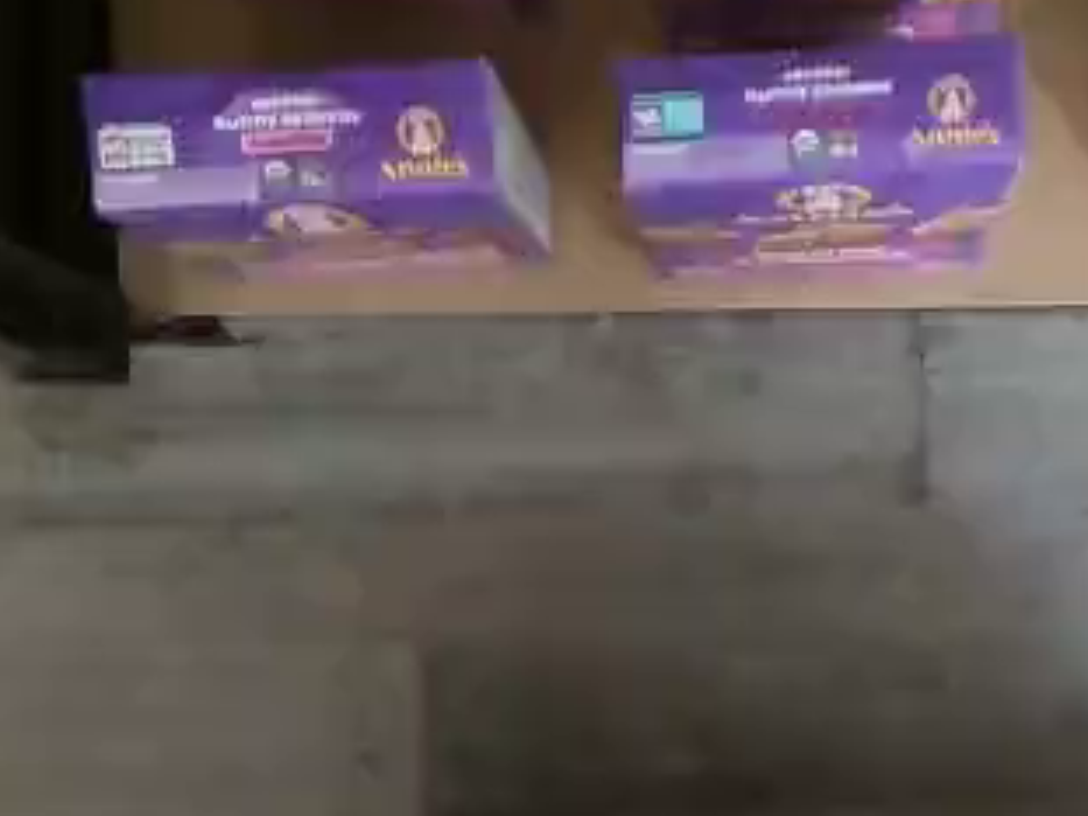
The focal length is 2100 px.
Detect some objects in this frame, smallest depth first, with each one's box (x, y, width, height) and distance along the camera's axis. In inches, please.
purple Annie's box: [619, 35, 406, 238], 28.7 in
purple Annie's box: [84, 63, 465, 200], 28.8 in

